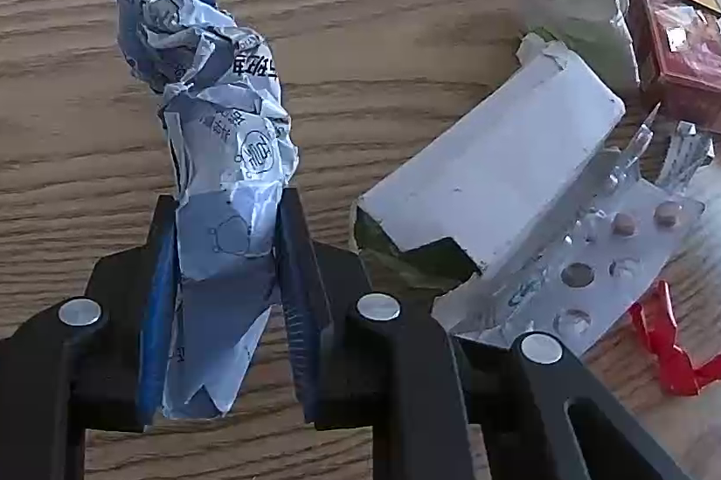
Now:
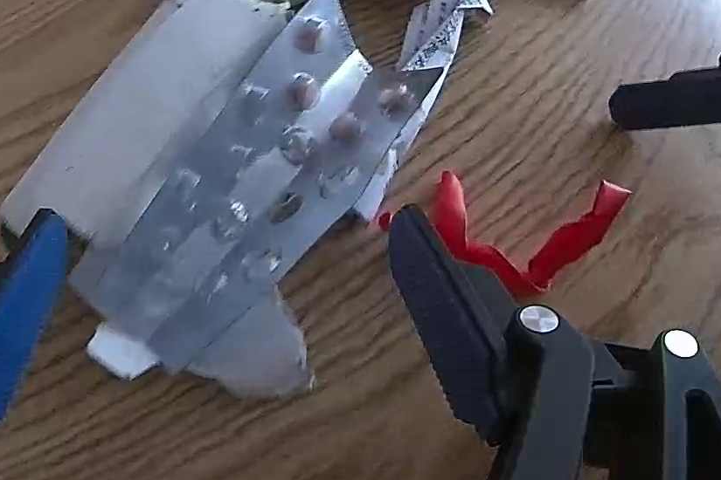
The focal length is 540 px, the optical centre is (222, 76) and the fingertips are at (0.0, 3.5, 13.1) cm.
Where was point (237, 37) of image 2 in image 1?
[598, 120]
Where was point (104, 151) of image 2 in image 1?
[492, 186]
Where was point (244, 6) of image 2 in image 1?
[603, 92]
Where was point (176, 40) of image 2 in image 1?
[554, 101]
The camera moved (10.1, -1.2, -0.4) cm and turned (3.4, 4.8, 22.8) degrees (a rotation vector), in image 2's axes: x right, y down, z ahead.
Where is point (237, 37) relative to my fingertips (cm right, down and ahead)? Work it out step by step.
Match in image 1: (598, 120)
Lens distortion: too large to triangulate
Estimated depth ≈ 15.1 cm
Right of the camera = (x − centre x) × depth / focal length = (237 − 222) × 15.1 / 540 = 0.4 cm
Down from the camera = (y − centre y) × depth / focal length = (37 − 76) × 15.1 / 540 = -1.1 cm
Offset = (right, down, depth) − fingertips = (0.4, -1.1, 15.1) − (0.0, 3.5, 13.1) = (0.4, -4.6, 2.0) cm
If I closed now, would that point be between the fingertips? no
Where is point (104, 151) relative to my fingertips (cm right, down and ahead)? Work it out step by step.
Match in image 1: (492, 186)
Lens distortion: too large to triangulate
Estimated depth ≈ 13.8 cm
Right of the camera = (x − centre x) × depth / focal length = (104 − 222) × 13.8 / 540 = -3.0 cm
Down from the camera = (y − centre y) × depth / focal length = (151 − 76) × 13.8 / 540 = 1.9 cm
Offset = (right, down, depth) − fingertips = (-3.0, 1.9, 13.8) − (0.0, 3.5, 13.1) = (-3.0, -1.6, 0.7) cm
If I closed now, would that point be between the fingertips? maybe
